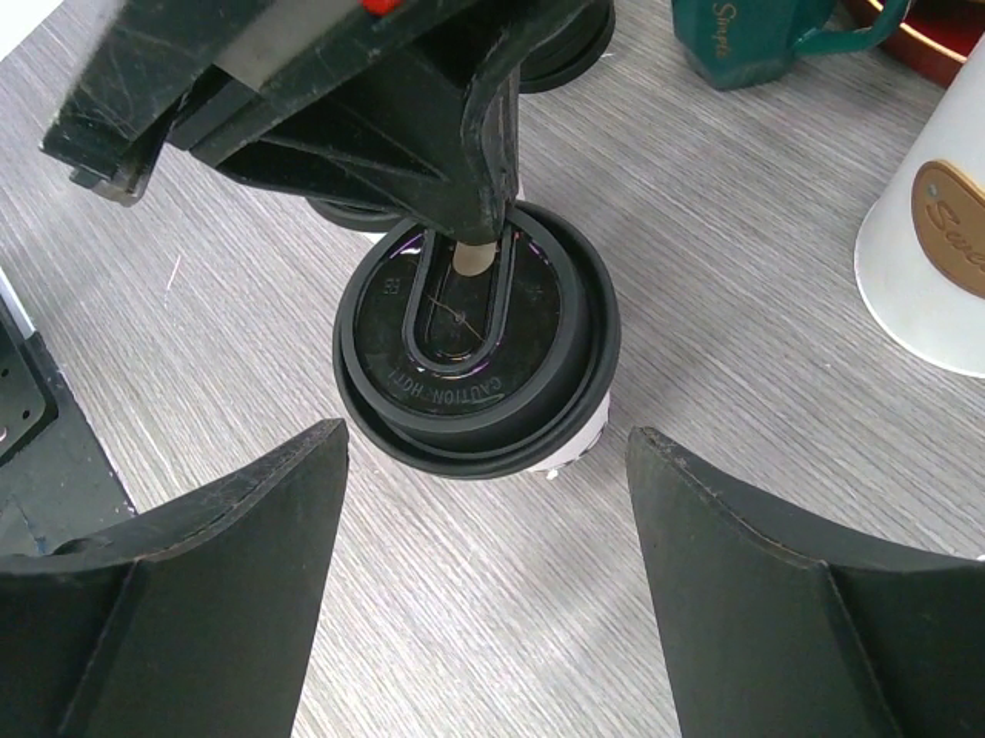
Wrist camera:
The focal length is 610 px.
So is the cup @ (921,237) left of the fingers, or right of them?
Right for the cup @ (921,237).
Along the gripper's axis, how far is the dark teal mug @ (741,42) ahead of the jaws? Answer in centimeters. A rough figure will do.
It's 21 cm.
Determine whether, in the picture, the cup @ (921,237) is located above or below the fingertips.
The cup @ (921,237) appears above the fingertips in the picture.
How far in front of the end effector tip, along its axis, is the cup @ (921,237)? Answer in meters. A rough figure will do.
Looks like 0.09 m.
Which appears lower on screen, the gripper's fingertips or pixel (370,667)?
In the photo, pixel (370,667) appears lower than the gripper's fingertips.
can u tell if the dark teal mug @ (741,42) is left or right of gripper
The answer is right.
